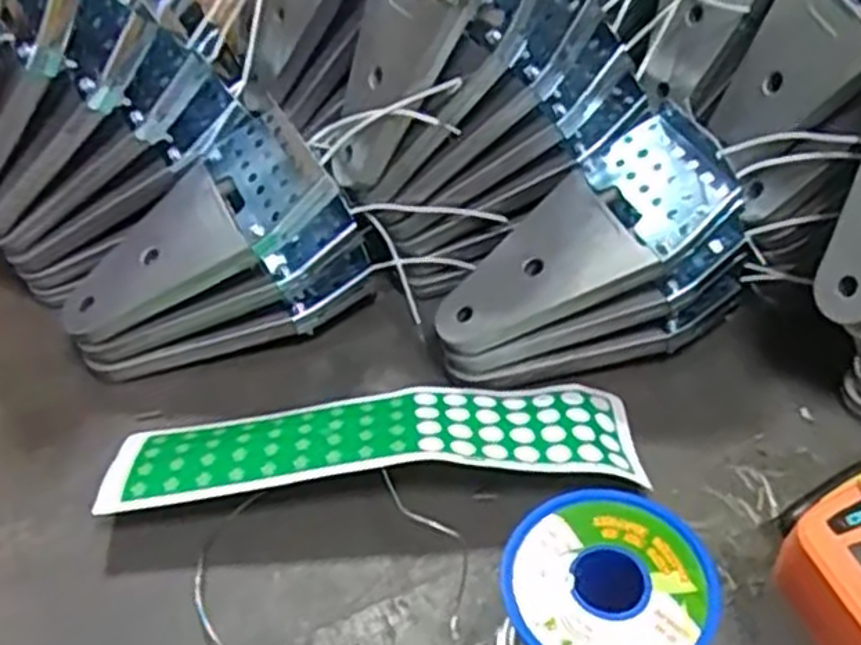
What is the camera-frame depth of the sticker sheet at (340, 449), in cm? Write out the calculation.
Edge pixels: (114, 456), (631, 434)
True size across the line of sight ≈ 21.8 cm
Size in pixels = √((631 - 114)² + (456 - 434)²) = 517 px
Focal length ≈ 910 px
Distance from the camera = focal length · true size / size in pixels = 910 · 21.8 / 517 = 38.4 cm
